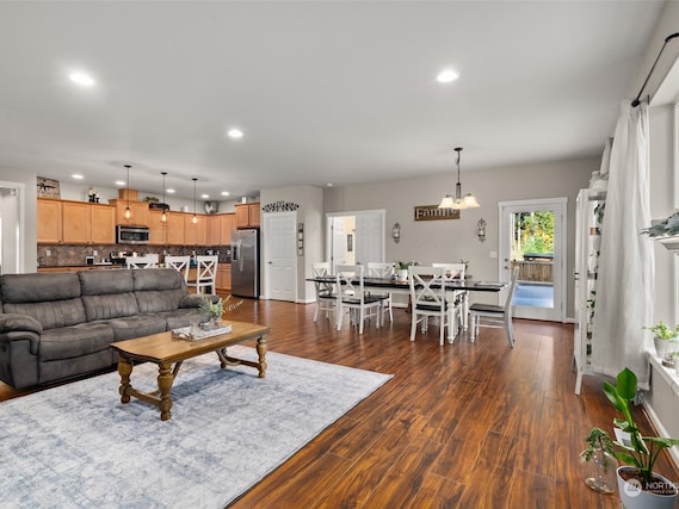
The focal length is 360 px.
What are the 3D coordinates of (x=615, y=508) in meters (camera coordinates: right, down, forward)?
(1.29, 1.19, 1.72)

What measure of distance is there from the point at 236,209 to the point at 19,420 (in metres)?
7.25

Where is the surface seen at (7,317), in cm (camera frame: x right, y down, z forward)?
(-282, 54, 299)

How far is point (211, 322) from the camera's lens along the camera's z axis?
127 inches

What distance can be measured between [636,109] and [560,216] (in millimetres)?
3787

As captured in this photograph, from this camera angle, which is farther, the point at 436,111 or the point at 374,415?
the point at 436,111

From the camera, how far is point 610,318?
110 inches

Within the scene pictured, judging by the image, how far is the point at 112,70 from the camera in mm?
2952

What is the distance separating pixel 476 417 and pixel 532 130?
359cm

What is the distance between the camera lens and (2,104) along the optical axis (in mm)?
3576

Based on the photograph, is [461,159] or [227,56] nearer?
[227,56]

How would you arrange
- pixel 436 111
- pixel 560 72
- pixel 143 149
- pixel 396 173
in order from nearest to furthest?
pixel 560 72 < pixel 436 111 < pixel 143 149 < pixel 396 173

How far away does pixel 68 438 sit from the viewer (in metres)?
2.24

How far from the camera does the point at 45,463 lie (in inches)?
77.9

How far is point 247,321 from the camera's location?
5951 mm

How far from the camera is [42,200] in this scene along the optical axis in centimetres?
699

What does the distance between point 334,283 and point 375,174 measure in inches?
104

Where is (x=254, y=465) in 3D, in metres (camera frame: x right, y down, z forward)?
(-0.47, 1.18, 1.99)

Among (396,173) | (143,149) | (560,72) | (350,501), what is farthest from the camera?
(396,173)

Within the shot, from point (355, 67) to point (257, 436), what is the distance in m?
2.85

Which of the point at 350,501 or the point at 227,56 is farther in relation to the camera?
the point at 227,56

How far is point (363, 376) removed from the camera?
341 cm

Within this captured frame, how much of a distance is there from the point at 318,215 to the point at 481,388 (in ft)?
19.4
